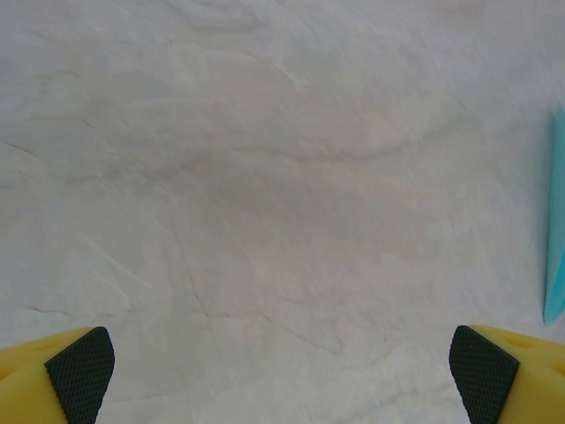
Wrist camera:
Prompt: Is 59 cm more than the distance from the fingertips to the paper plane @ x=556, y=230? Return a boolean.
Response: true

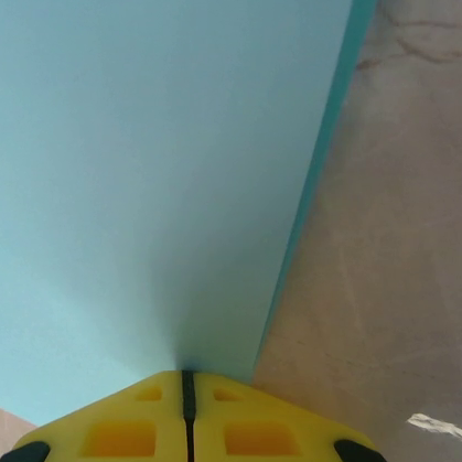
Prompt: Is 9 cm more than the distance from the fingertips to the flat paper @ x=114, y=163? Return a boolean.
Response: true

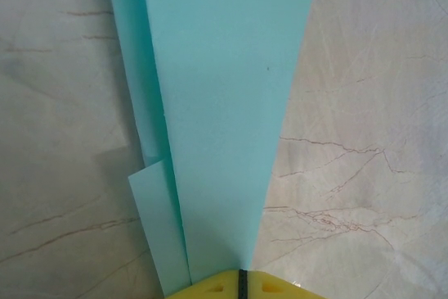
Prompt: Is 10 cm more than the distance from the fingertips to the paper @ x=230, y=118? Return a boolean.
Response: true

